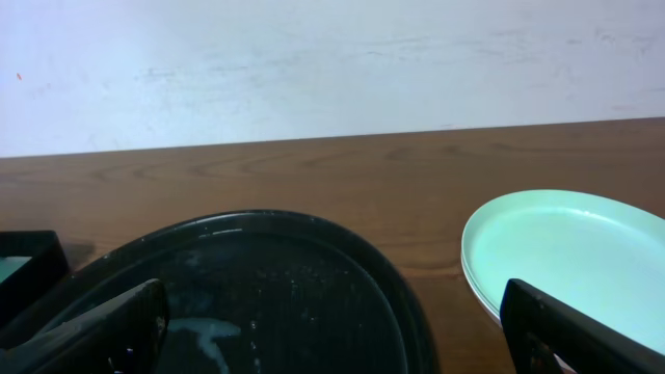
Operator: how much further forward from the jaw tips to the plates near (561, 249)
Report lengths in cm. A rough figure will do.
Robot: 18
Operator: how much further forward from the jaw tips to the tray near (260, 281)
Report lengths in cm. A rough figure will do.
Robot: 18
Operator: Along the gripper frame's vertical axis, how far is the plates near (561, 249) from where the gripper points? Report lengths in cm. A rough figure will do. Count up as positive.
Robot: -11
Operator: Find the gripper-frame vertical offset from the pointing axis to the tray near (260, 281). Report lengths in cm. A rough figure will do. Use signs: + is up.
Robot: -15
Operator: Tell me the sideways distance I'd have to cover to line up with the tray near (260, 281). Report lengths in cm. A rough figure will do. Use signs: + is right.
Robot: -7
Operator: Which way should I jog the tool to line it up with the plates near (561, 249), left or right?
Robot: right
